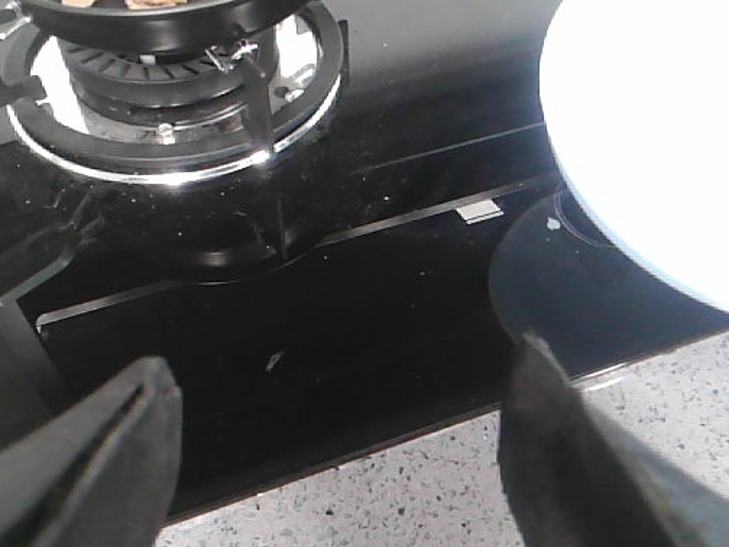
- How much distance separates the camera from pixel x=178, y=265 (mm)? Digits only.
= 308
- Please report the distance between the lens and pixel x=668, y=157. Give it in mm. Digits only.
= 280
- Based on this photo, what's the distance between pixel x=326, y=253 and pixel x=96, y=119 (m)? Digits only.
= 0.14
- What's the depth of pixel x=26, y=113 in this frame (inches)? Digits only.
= 14
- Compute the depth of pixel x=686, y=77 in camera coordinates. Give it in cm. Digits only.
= 31
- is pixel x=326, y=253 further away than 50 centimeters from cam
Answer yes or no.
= no
